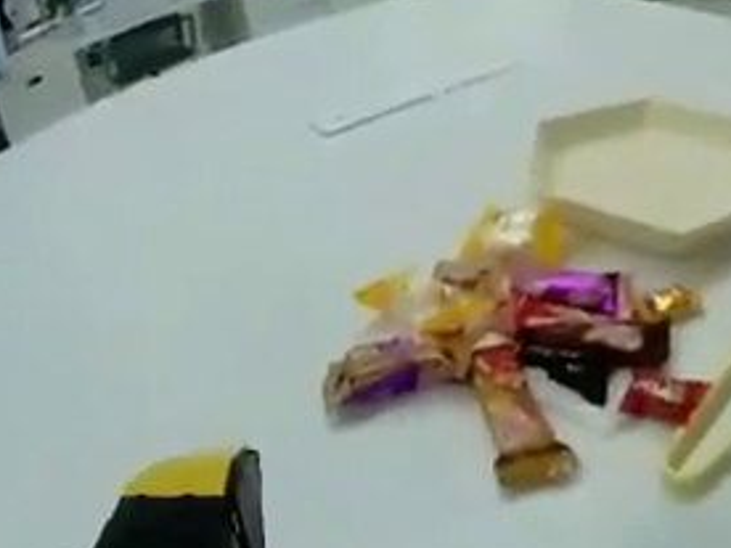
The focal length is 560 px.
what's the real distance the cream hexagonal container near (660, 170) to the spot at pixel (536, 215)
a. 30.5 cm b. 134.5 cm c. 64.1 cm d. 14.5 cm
d.
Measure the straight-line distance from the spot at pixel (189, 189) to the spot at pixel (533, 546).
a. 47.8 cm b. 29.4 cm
a.
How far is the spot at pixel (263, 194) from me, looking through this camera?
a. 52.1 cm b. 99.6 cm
a.
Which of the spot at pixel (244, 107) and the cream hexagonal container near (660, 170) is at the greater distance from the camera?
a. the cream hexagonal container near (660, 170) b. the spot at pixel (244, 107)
b.
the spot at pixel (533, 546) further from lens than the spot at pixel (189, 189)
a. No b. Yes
a.
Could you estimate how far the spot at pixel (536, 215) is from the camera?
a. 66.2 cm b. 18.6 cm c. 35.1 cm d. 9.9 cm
c.
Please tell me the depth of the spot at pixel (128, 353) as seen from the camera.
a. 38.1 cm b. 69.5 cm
a.
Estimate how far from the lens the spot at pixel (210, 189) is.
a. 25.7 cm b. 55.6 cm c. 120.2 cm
b.
